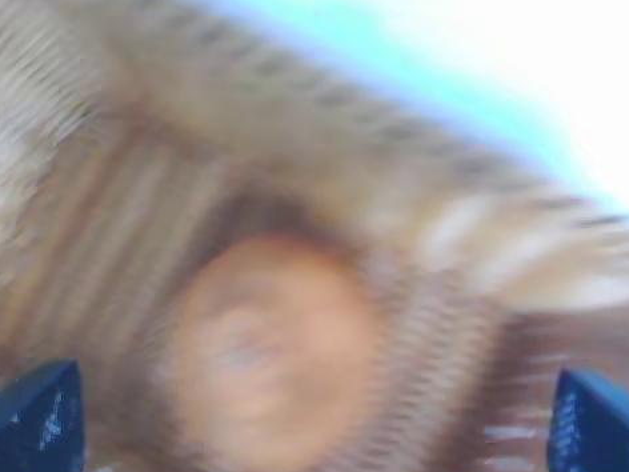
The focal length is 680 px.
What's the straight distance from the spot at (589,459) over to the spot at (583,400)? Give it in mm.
9 mm
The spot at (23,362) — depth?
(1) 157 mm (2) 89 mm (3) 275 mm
3
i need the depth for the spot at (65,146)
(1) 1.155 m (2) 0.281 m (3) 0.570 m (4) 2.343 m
2
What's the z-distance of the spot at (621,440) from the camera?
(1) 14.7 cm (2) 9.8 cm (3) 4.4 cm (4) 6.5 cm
2
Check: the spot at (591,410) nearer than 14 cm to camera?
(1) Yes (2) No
1
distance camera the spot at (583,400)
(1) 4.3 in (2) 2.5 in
1
